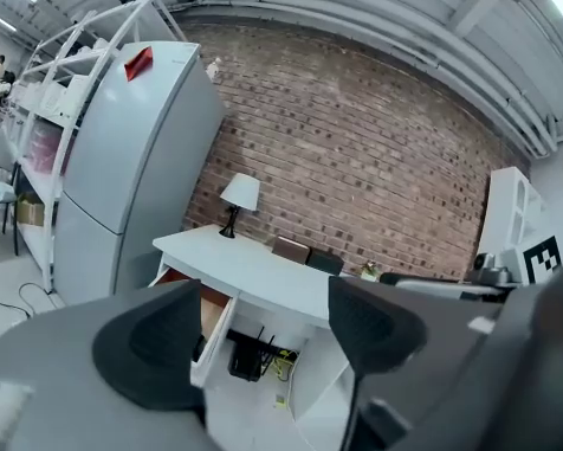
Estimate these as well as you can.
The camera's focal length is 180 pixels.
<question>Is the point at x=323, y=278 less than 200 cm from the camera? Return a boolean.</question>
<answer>True</answer>
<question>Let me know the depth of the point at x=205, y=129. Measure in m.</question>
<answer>0.863 m.</answer>
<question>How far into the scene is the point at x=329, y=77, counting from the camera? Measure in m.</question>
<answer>1.020 m.</answer>
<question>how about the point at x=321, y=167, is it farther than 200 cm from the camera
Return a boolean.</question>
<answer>False</answer>
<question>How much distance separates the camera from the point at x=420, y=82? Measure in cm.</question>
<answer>101.4 cm.</answer>
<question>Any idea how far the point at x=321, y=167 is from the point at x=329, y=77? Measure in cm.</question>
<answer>71.5 cm.</answer>
